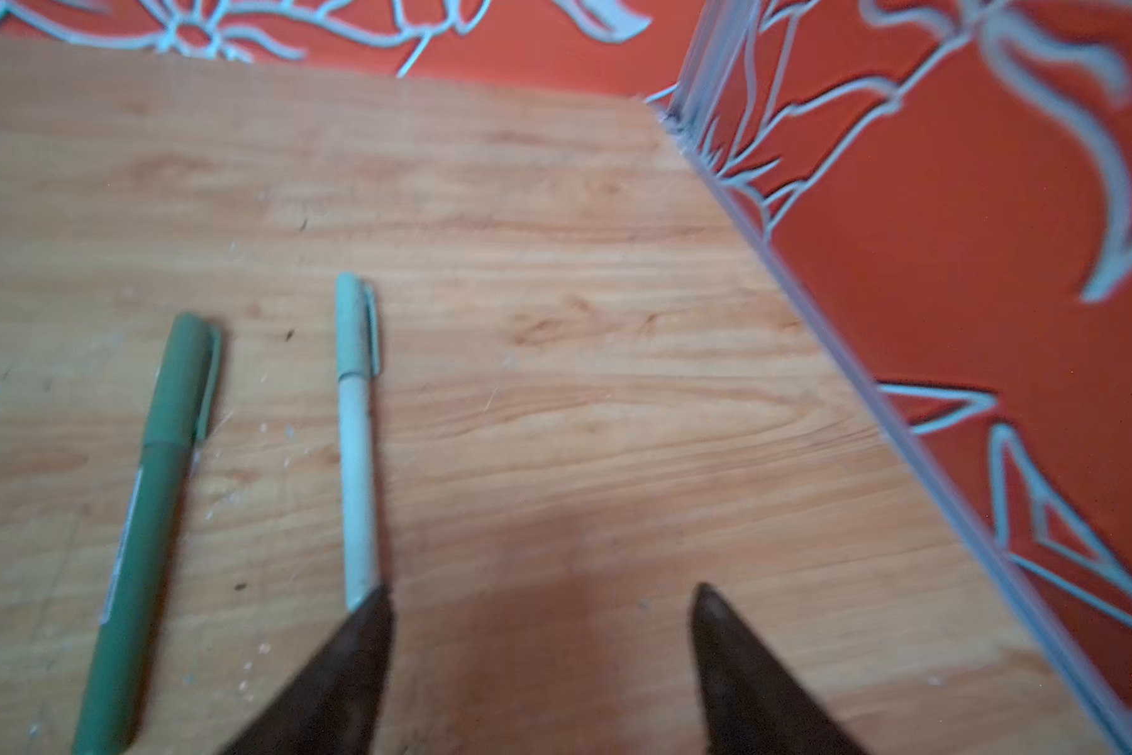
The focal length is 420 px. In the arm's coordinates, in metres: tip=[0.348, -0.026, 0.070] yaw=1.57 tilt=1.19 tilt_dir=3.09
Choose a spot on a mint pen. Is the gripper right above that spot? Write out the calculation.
Mint pen: at (359, 483)
Where the gripper would land: (520, 656)
Offset right in the image: about -0.061 m
Offset up in the image: about 0.046 m
Image right, in the arm's axes = (cos(yaw), sin(yaw)) = (cos(1.57), sin(1.57)) = (0.001, 1.000)
Image up, in the arm's axes = (-sin(yaw), cos(yaw)) = (-1.000, 0.001)
Move = offset right * image right + offset up * image up = -0.061 * (0.001, 1.000) + 0.046 * (-1.000, 0.001) = (-0.046, -0.061) m
New position = tip + move = (0.348, -0.026) + (-0.046, -0.061) = (0.302, -0.087) m
Length of the move = sqrt((-0.046)^2 + (-0.061)^2) = 0.076 m
Lined up (within 0.02 m)? 0.076 >= 0.02, so no
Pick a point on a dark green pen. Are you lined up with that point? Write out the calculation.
Dark green pen: at (141, 544)
Where the gripper would land: (520, 656)
Offset right in the image: about -0.119 m
Offset up in the image: about 0.021 m
Image right, in the arm's axes = (cos(yaw), sin(yaw)) = (cos(1.57), sin(1.57)) = (0.001, 1.000)
Image up, in the arm's axes = (-sin(yaw), cos(yaw)) = (-1.000, 0.001)
Move = offset right * image right + offset up * image up = -0.119 * (0.001, 1.000) + 0.021 * (-1.000, 0.001) = (-0.021, -0.119) m
New position = tip + move = (0.348, -0.026) + (-0.021, -0.119) = (0.327, -0.145) m
Length of the move = sqrt((-0.021)^2 + (-0.119)^2) = 0.121 m
Lined up (within 0.02 m)? 0.121 >= 0.02, so no
